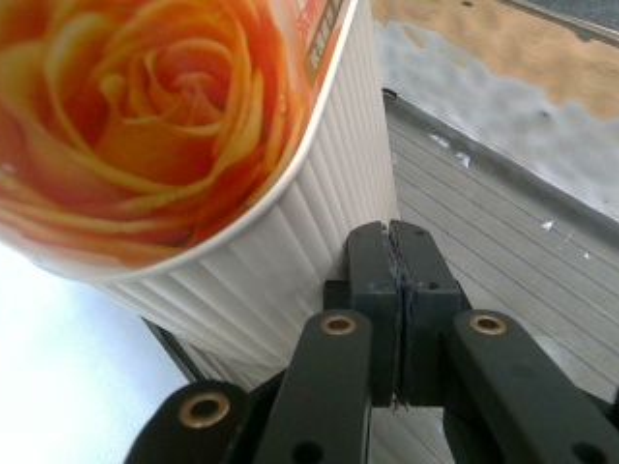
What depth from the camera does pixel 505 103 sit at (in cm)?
17.2

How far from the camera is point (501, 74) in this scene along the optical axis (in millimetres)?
162

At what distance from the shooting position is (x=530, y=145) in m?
0.177

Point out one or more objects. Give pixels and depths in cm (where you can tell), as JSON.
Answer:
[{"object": "tray floor", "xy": [560, 290], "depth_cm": 15.7}, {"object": "orange rose label", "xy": [134, 124]}]

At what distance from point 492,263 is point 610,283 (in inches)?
1.76

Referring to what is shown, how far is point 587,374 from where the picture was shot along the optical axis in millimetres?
141

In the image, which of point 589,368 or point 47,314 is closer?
point 589,368

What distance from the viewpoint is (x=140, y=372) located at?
184 millimetres

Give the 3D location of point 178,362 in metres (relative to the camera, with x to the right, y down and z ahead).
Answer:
(-0.054, 0.055, 0.182)

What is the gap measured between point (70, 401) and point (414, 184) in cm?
17.7

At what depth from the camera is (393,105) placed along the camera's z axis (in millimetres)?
225

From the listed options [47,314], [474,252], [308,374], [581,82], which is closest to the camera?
[308,374]

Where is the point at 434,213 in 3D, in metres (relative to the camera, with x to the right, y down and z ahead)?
(0.057, -0.008, 0.187)

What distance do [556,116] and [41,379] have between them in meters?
0.242

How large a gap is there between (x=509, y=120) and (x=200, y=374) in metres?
0.170

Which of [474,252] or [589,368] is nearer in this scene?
[589,368]

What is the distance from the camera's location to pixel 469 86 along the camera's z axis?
0.598 ft

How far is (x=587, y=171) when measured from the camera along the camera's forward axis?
0.528 ft
